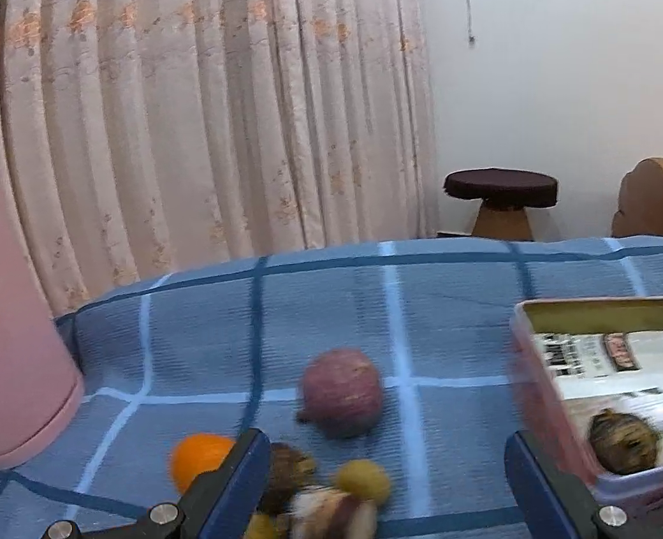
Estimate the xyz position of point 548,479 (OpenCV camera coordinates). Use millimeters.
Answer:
(51, 49, 73)

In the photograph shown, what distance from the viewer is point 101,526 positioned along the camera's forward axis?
15.9 cm

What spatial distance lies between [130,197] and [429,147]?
6.275ft

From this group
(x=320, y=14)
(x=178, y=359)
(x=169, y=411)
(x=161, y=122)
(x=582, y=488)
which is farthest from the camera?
(x=320, y=14)

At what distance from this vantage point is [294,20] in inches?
50.15

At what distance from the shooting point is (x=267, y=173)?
4.311ft

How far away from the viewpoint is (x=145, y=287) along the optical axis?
0.341m

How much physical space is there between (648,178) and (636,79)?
1.039 m

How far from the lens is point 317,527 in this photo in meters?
0.129

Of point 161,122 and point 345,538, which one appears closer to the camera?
point 345,538

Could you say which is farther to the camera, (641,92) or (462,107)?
(462,107)

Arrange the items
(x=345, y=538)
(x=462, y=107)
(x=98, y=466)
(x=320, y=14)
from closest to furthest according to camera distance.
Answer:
(x=345, y=538) → (x=98, y=466) → (x=320, y=14) → (x=462, y=107)

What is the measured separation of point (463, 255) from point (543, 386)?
0.147 metres

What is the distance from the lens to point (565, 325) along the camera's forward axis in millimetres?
239

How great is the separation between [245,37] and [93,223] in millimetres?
770

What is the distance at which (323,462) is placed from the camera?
0.643ft

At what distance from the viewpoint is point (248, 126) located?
126.0 centimetres

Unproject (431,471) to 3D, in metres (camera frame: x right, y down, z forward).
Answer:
(0.049, 0.102, 0.175)

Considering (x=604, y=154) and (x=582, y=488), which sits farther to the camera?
(x=604, y=154)

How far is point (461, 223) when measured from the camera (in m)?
2.547

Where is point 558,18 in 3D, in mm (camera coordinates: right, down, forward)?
(1251, -1588, 1713)

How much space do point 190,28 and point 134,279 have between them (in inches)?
29.41

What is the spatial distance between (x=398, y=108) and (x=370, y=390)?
2096mm
